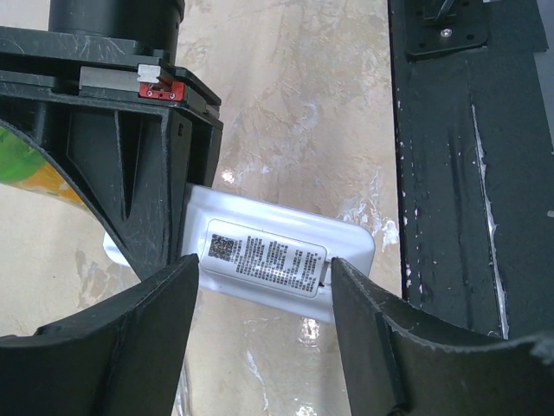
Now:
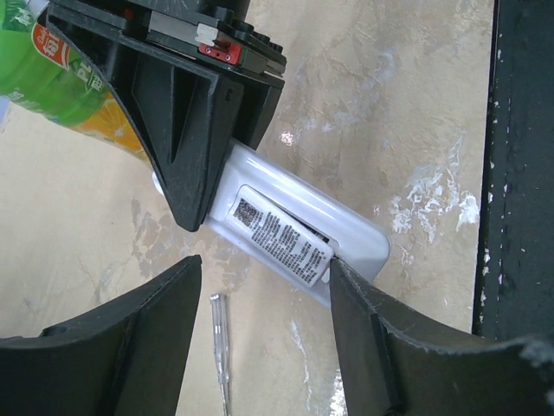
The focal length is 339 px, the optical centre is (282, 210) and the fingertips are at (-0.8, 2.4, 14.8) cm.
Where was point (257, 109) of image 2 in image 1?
[205, 150]
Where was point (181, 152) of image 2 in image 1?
[136, 203]
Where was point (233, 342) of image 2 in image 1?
[191, 382]
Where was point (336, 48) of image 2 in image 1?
[267, 100]
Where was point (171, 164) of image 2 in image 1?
[127, 219]
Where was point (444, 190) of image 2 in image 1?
[369, 217]
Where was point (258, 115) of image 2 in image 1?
[206, 155]
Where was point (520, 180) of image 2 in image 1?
[426, 205]
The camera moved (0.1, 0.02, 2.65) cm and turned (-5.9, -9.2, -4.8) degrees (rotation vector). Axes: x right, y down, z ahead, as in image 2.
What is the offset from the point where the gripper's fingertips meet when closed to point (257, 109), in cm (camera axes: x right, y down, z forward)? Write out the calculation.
Same point in image 1: (205, 150)
Lens distortion: small
With the camera's turn undone = (205, 150) rotated by (5.9, 9.2, 4.8) degrees = (266, 111)
Shift in x = 266 - 257 = 9 px, too small to triangulate
Estimated depth ≈ 18.0 cm
Right of the camera = (x - centre x) · depth / focal length = (257 - 282) · 18.0 / 339 = -1.3 cm
Down from the camera = (y - centre y) · depth / focal length = (109 - 210) · 18.0 / 339 = -5.4 cm
From the fingertips = (right, down, depth) - fingertips = (-1.3, -5.4, 18.0) - (-0.8, 2.4, 14.8) = (-0.5, -7.8, 3.2) cm
Between the fingers? no
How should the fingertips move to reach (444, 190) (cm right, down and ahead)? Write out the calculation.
Same point in image 1: (369, 217)
Lens distortion: small, but the parallax is too slight for a reliable depth
Estimated depth ≈ 24.4 cm
Right of the camera ≈ 11.8 cm
Down from the camera ≈ -1.5 cm
From the fingertips = (right, down, depth) - fingertips = (11.8, -1.5, 24.4) - (-0.8, 2.4, 14.8) = (12.6, -3.9, 9.6) cm
Between the fingers? no
